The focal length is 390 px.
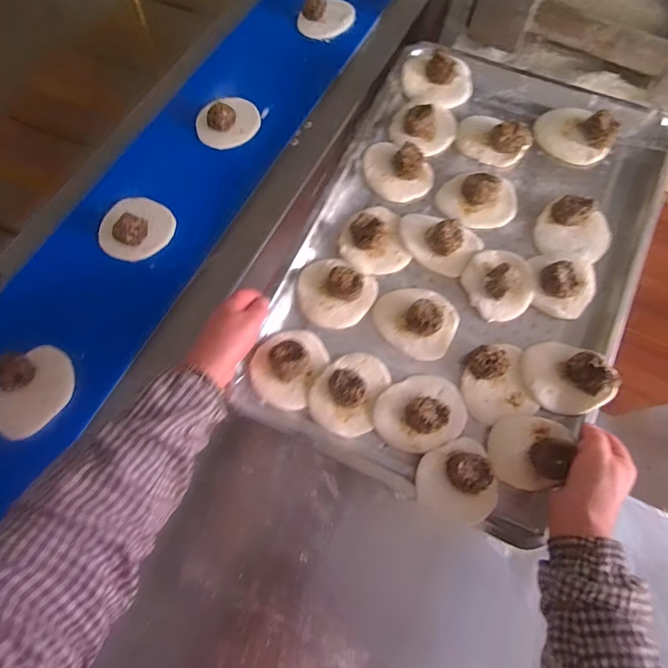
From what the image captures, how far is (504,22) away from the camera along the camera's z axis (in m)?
0.605

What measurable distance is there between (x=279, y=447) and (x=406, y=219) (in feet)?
1.083

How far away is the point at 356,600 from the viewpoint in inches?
17.25

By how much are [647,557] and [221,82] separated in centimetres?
86.1

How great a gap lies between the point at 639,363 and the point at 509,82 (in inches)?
32.72

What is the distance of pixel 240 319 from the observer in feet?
1.311

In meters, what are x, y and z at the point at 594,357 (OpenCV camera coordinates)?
(0.285, 0.026, 0.430)

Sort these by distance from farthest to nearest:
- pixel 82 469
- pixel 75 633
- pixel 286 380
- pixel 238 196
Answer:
1. pixel 238 196
2. pixel 286 380
3. pixel 82 469
4. pixel 75 633

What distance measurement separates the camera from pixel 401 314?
1.547 feet

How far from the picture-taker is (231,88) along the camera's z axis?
616 millimetres

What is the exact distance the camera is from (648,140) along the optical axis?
0.529 m

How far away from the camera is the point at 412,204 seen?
1.690 ft

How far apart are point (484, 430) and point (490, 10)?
62.6 cm

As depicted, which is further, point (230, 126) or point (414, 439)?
point (230, 126)

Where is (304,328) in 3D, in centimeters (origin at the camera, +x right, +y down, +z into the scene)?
(-3.4, -0.6, 46.0)

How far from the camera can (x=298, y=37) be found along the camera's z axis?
0.675m

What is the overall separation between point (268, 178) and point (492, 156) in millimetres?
315

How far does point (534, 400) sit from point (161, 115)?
64.8 cm

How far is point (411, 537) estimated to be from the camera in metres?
0.457

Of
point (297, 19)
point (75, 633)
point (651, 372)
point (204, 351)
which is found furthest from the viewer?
point (651, 372)

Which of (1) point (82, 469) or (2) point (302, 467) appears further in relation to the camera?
(2) point (302, 467)

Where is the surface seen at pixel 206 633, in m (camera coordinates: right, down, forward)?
(-0.138, 0.323, 0.425)

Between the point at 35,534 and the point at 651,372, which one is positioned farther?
the point at 651,372
